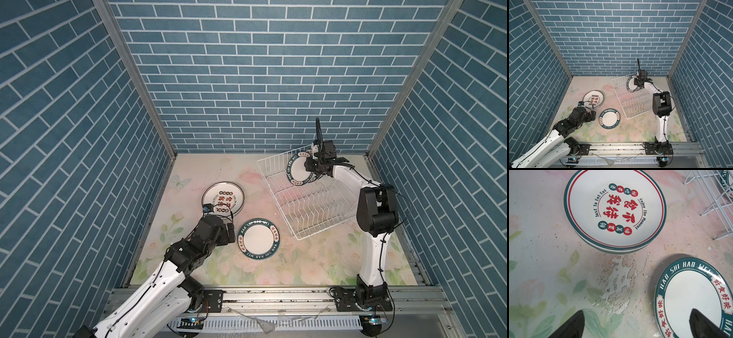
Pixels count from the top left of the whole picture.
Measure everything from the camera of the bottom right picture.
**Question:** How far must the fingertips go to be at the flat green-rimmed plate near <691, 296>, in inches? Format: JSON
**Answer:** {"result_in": 7.6}

